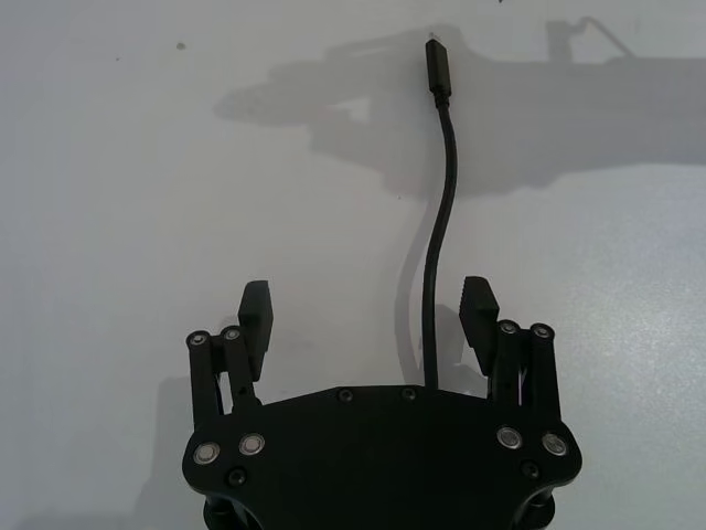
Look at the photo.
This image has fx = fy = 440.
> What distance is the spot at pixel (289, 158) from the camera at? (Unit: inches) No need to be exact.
9 inches
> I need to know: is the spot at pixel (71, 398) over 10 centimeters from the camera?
Yes
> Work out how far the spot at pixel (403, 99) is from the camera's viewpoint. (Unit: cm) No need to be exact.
24 centimeters
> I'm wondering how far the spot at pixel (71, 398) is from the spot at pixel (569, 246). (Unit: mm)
235 millimeters
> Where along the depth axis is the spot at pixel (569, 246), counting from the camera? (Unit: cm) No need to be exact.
20 centimeters
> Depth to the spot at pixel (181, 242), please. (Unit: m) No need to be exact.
0.22 meters
